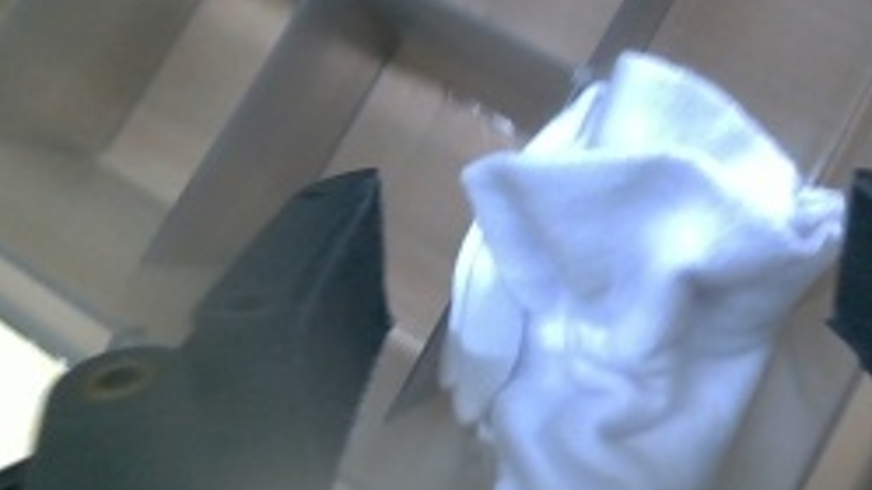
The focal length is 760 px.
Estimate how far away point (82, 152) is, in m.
0.201
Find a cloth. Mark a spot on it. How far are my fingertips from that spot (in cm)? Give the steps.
Where the fingertips would meet: at (605, 218), depth ≈ 11.2 cm
Cloth: at (653, 239), depth ≈ 12.0 cm
Forward = object depth − fingertip depth = 12.0 − 11.2 = 0.8 cm
Right of the fingertips ≈ 0.8 cm
Down from the fingertips ≈ 0.4 cm
Straight-line distance = √(forward² + right² + down²) = √(0.8² + 0.8² + 0.4²) = 1.2 cm
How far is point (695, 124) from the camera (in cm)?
11.8
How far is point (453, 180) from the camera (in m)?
0.194
